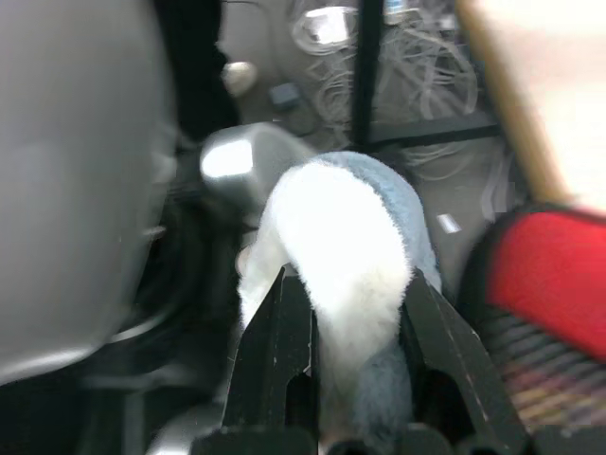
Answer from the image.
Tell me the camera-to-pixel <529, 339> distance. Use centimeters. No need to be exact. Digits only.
13
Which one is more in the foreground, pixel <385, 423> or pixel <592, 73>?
pixel <385, 423>
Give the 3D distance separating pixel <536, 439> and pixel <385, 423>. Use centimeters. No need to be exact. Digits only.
2
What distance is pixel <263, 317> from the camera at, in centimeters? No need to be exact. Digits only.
7
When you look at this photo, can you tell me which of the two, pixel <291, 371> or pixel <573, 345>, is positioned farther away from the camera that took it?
pixel <573, 345>
